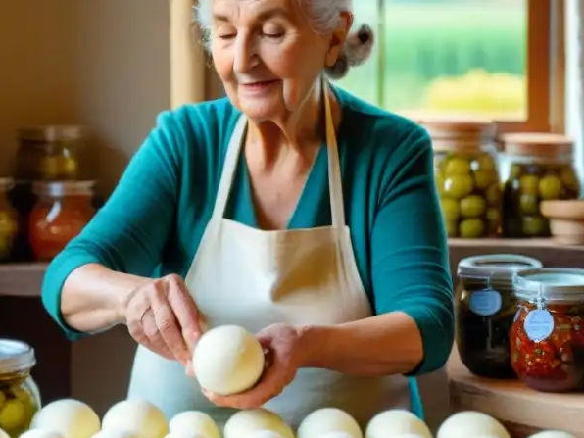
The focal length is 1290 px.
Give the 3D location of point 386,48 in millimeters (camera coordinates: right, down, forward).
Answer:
(261, -471, 3571)

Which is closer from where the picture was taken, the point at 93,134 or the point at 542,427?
the point at 542,427

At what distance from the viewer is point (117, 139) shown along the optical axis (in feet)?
10.9

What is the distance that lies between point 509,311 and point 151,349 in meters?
0.65

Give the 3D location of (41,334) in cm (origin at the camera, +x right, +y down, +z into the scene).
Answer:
(-65, 30, 336)

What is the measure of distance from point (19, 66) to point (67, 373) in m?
0.81

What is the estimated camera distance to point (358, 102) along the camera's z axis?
218 centimetres

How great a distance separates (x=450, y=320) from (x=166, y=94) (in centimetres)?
159

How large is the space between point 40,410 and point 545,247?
5.81 ft

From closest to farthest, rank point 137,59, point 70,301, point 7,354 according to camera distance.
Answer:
point 7,354 → point 70,301 → point 137,59

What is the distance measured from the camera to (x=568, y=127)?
347 cm

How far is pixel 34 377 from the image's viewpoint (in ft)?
11.0

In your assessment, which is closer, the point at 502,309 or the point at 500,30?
the point at 502,309

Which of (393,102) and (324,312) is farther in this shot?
(393,102)

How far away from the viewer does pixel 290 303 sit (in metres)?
2.06

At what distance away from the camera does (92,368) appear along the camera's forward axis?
338 cm

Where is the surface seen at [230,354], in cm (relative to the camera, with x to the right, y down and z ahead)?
(-7, 16, 157)

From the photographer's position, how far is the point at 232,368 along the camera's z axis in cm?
157

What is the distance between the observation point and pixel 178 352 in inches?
67.4

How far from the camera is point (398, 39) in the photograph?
3.56m

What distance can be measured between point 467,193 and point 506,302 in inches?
44.2

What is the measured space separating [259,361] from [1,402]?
1.02 ft

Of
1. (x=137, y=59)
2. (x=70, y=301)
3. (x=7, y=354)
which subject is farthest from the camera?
(x=137, y=59)
